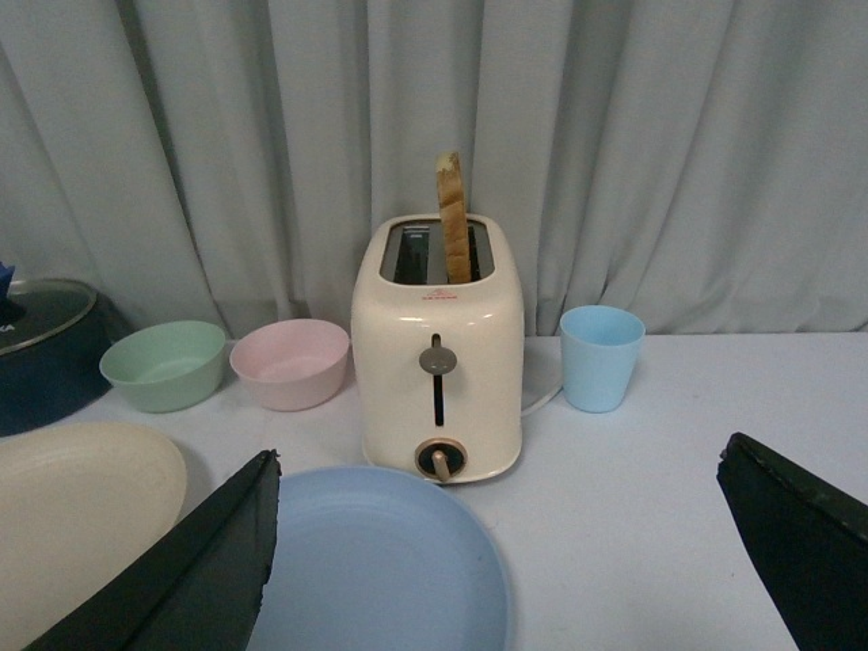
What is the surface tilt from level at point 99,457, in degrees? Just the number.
28
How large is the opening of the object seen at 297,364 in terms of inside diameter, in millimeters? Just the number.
107
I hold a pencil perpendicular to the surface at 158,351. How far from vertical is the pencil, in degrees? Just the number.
67
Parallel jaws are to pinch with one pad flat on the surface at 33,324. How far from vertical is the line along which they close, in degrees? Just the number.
1
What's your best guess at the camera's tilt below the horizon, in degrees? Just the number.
30
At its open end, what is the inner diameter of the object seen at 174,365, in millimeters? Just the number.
106
